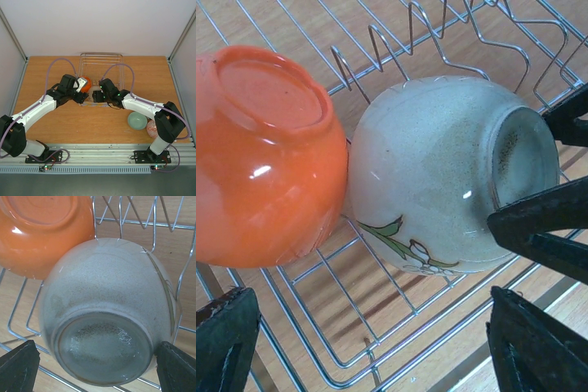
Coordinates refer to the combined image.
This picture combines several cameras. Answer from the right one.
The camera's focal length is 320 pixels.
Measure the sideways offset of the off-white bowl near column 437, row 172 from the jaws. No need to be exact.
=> Right 3 centimeters
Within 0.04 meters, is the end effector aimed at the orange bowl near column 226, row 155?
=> No
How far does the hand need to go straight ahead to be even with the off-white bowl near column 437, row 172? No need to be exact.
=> 5 centimeters
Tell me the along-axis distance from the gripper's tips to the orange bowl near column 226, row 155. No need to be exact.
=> 5 centimeters
